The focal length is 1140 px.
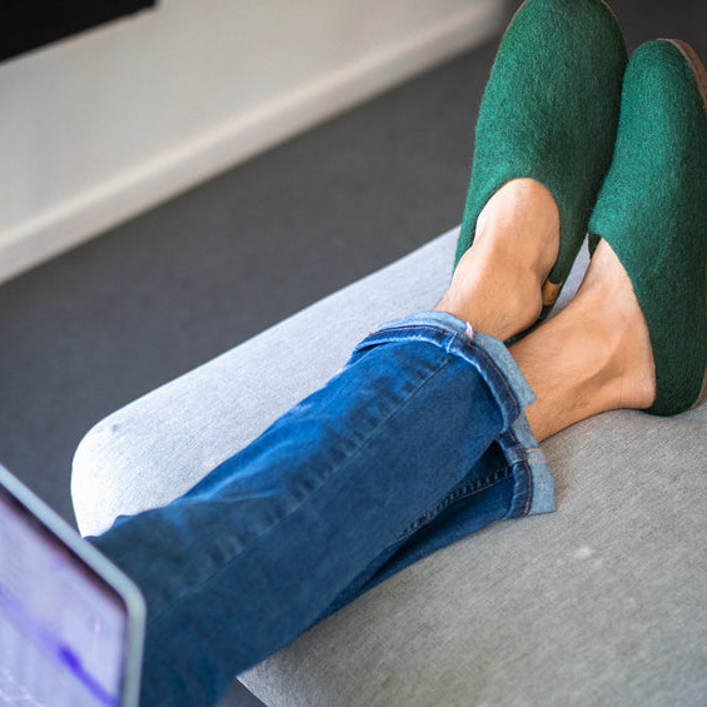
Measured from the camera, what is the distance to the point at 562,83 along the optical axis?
1.26m

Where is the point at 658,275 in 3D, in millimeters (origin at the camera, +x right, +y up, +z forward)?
(293, 74, 1114)

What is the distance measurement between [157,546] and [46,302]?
96 centimetres

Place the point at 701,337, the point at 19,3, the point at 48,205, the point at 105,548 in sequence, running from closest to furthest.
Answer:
the point at 105,548 → the point at 701,337 → the point at 19,3 → the point at 48,205

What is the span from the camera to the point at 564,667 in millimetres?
881

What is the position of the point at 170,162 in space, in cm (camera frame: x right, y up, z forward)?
(-30, 31, 184)

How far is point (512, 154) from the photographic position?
3.98ft

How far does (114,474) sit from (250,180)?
1.01m

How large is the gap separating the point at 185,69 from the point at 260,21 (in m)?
0.16

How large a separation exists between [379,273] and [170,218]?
0.70 metres

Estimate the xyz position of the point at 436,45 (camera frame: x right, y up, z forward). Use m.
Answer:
(0.16, 0.60, 2.26)

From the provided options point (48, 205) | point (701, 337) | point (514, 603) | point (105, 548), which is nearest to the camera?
point (105, 548)

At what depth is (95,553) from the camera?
0.56 m

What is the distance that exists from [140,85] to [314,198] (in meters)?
0.36

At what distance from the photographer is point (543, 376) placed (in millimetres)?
1059

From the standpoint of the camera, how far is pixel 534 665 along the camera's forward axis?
88 centimetres

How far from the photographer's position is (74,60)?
5.16 feet

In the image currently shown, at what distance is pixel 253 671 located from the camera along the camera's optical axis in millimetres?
940

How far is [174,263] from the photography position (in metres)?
1.75

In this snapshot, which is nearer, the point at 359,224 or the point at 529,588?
the point at 529,588

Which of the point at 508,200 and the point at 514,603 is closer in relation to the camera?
the point at 514,603

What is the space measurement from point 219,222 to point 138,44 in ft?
1.03
